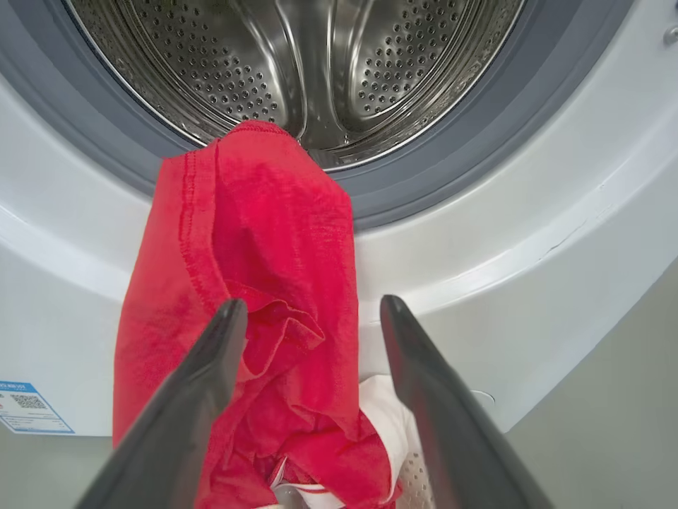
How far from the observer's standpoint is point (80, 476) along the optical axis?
33.8 centimetres

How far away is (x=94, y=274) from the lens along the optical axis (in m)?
0.216

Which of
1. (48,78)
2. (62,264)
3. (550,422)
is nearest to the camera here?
(48,78)

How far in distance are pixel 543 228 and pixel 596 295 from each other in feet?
0.258

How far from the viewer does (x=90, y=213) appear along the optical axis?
193 millimetres

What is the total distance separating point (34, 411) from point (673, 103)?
21.31 inches

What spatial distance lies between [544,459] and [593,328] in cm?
22.3

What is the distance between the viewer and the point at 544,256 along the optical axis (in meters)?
0.224

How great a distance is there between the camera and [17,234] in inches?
7.51

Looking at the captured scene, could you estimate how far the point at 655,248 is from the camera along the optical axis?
224mm

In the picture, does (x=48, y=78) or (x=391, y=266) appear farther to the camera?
(x=391, y=266)

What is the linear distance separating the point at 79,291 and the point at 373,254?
19.5cm

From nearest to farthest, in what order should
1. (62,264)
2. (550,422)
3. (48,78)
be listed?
(48,78), (62,264), (550,422)

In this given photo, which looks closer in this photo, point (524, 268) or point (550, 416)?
point (524, 268)

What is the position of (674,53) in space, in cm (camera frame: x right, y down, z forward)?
(16.5, -9.9, 16.2)

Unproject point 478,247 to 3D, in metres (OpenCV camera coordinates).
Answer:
(0.093, -0.005, 0.232)

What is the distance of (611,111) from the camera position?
0.590 ft

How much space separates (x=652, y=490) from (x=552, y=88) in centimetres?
48.6

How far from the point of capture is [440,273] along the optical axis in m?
0.245

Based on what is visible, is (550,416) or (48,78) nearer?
(48,78)

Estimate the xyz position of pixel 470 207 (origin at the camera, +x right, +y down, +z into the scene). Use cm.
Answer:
(8.1, -2.9, 21.4)

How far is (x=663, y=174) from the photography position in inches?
7.46

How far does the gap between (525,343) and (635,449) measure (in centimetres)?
30.5
